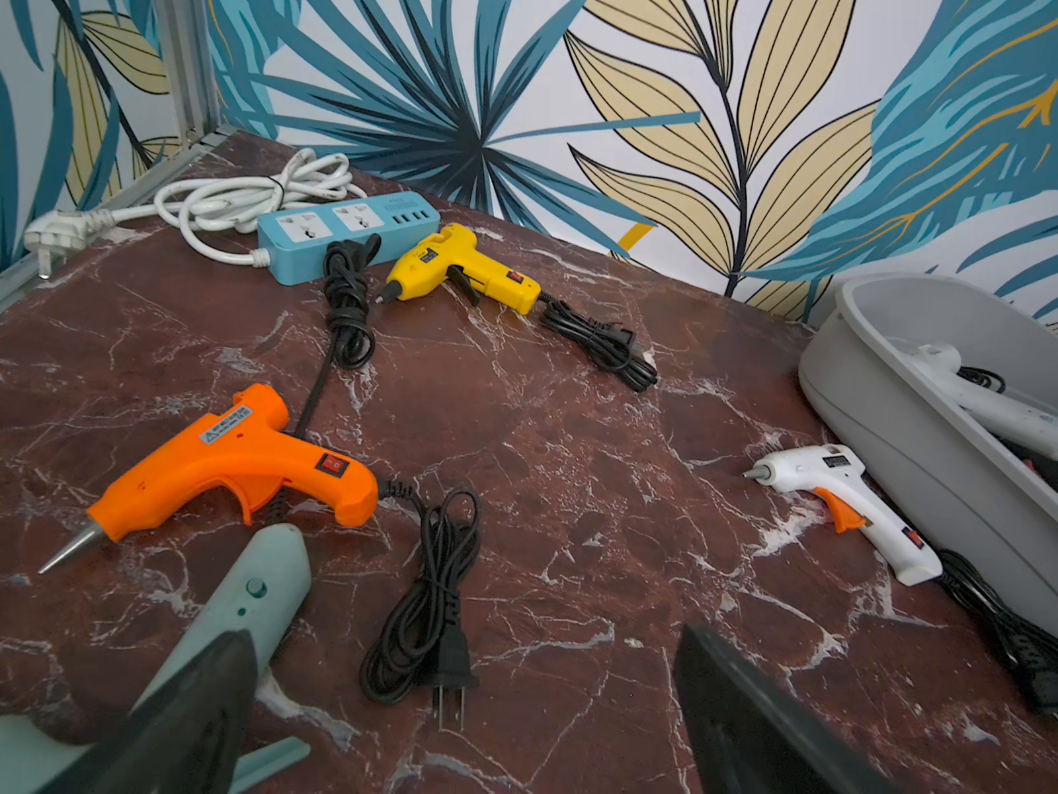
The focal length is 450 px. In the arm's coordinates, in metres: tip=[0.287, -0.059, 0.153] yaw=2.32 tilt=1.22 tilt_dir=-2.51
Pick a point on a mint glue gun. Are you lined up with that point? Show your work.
Mint glue gun: pixel (258, 593)
Going straight down, the gripper lands at: (367, 738)
Gap right in the picture ≈ -0.058 m
Gap up in the picture ≈ 0.045 m
Picture right, in the arm's axes = (cos(yaw), sin(yaw)) = (cos(2.32), sin(2.32)) = (-0.681, 0.732)
Picture up, in the arm's axes = (-sin(yaw), cos(yaw)) = (-0.732, -0.681)
Move = gap right * picture right + gap up * picture up = -0.058 * (-0.681, 0.732) + 0.045 * (-0.732, -0.681) = (0.007, -0.073) m
New position = tip + move = (0.287, -0.059) + (0.007, -0.073) = (0.294, -0.132) m
Distance to move = sqrt(0.007^2 + (-0.073)^2) = 0.073 m
Lined up (within 0.02 m)? 0.073 >= 0.02, so no
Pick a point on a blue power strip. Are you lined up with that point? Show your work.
Blue power strip: pixel (347, 235)
Going straight down, the gripper lands at: (367, 738)
Gap right in the picture ≈ -0.066 m
Gap up in the picture ≈ 0.311 m
Picture right, in the arm's axes = (cos(yaw), sin(yaw)) = (cos(2.32), sin(2.32)) = (-0.681, 0.732)
Picture up, in the arm's axes = (-sin(yaw), cos(yaw)) = (-0.732, -0.681)
Move = gap right * picture right + gap up * picture up = -0.066 * (-0.681, 0.732) + 0.311 * (-0.732, -0.681) = (-0.183, -0.260) m
New position = tip + move = (0.287, -0.059) + (-0.183, -0.260) = (0.104, -0.319) m
Distance to move = sqrt((-0.183)^2 + (-0.260)^2) = 0.318 m
Lined up (within 0.02 m)? 0.318 >= 0.02, so no
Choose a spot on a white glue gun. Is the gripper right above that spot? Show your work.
White glue gun: pixel (842, 496)
Going straight down, the gripper lands at: (367, 738)
Gap right in the picture ≈ 0.349 m
Gap up in the picture ≈ 0.153 m
Picture right, in the arm's axes = (cos(yaw), sin(yaw)) = (cos(2.32), sin(2.32)) = (-0.681, 0.732)
Picture up, in the arm's axes = (-sin(yaw), cos(yaw)) = (-0.732, -0.681)
Move = gap right * picture right + gap up * picture up = 0.349 * (-0.681, 0.732) + 0.153 * (-0.732, -0.681) = (-0.350, 0.151) m
New position = tip + move = (0.287, -0.059) + (-0.350, 0.151) = (-0.063, 0.092) m
Distance to move = sqrt((-0.350)^2 + 0.151^2) = 0.381 m
Lined up (within 0.02 m)? 0.381 >= 0.02, so no
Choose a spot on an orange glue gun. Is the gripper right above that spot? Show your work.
Orange glue gun: pixel (244, 462)
Going straight down, the gripper lands at: (367, 738)
Gap right in the picture ≈ -0.082 m
Gap up in the picture ≈ 0.105 m
Picture right, in the arm's axes = (cos(yaw), sin(yaw)) = (cos(2.32), sin(2.32)) = (-0.681, 0.732)
Picture up, in the arm's axes = (-sin(yaw), cos(yaw)) = (-0.732, -0.681)
Move = gap right * picture right + gap up * picture up = -0.082 * (-0.681, 0.732) + 0.105 * (-0.732, -0.681) = (-0.021, -0.132) m
New position = tip + move = (0.287, -0.059) + (-0.021, -0.132) = (0.266, -0.191) m
Distance to move = sqrt((-0.021)^2 + (-0.132)^2) = 0.134 m
Lined up (within 0.02 m)? 0.134 >= 0.02, so no
